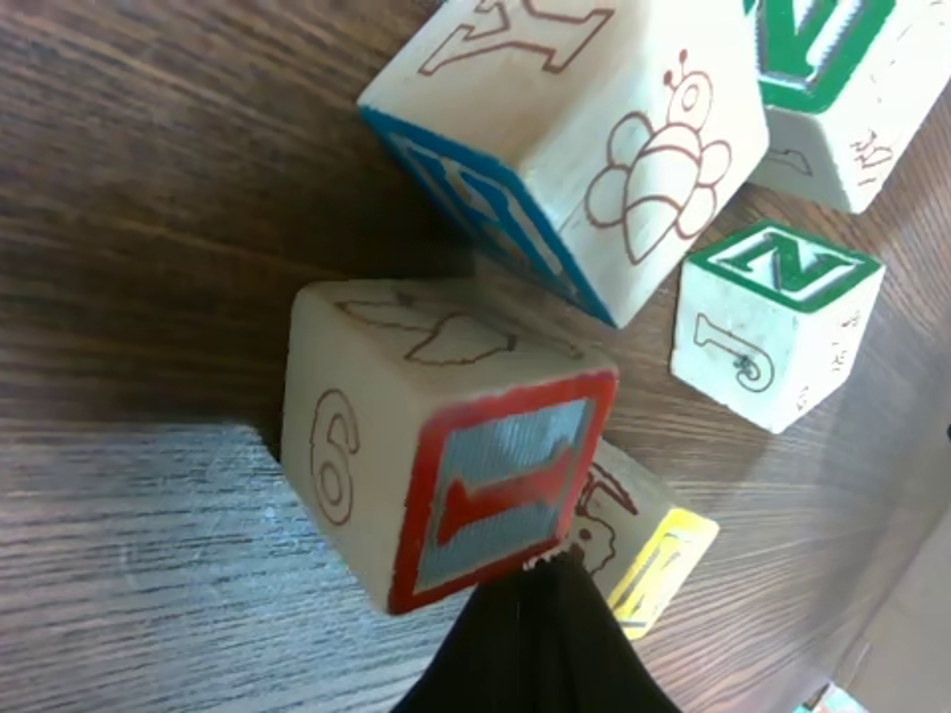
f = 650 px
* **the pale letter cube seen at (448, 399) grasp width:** 41 millimeters.
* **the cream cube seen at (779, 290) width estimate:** 40 millimeters.
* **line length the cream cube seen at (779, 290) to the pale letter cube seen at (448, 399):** 82 millimeters.
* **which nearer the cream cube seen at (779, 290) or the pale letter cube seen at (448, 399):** The pale letter cube.
